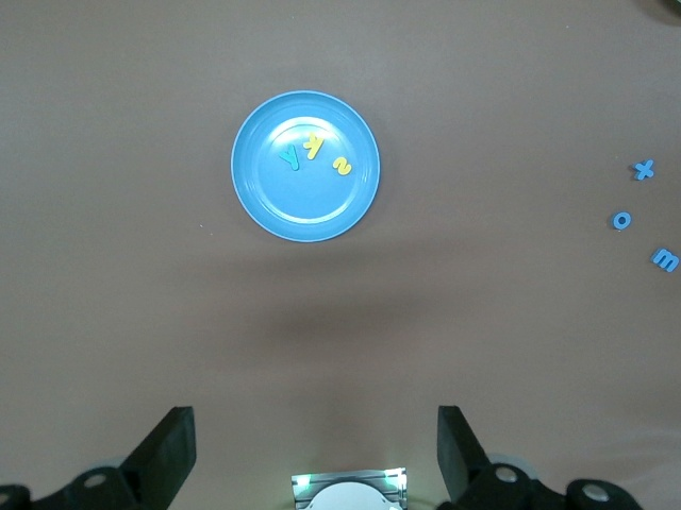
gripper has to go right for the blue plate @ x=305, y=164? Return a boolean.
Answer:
False
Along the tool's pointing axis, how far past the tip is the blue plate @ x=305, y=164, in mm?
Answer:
Around 413 mm.
